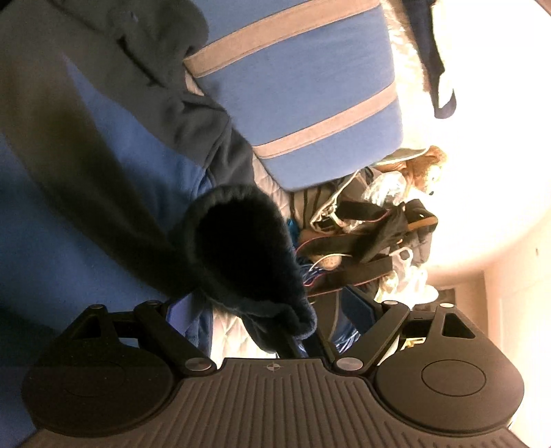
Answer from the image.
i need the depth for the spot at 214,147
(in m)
0.311

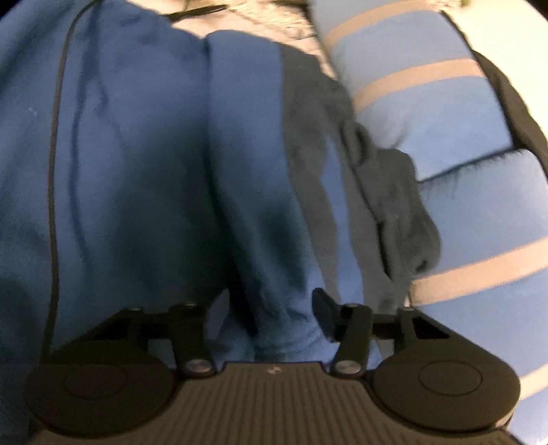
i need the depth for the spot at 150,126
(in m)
0.188

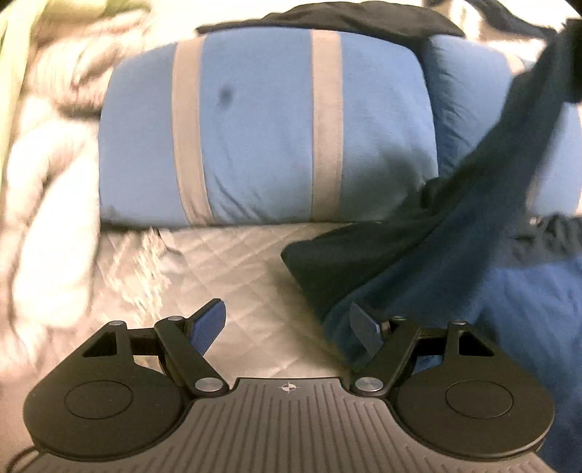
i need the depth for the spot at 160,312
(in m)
0.303

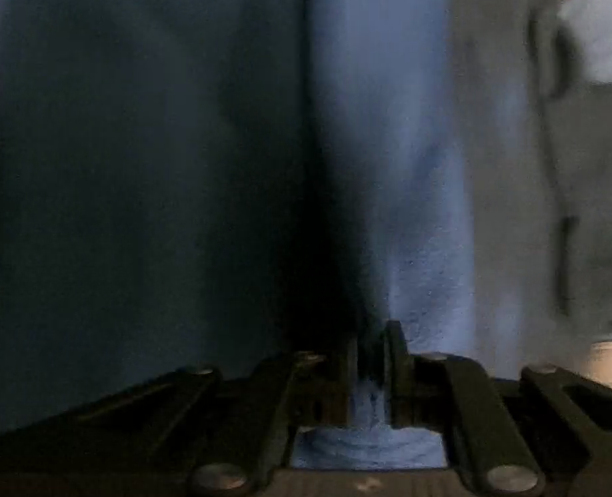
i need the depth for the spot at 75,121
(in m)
0.139

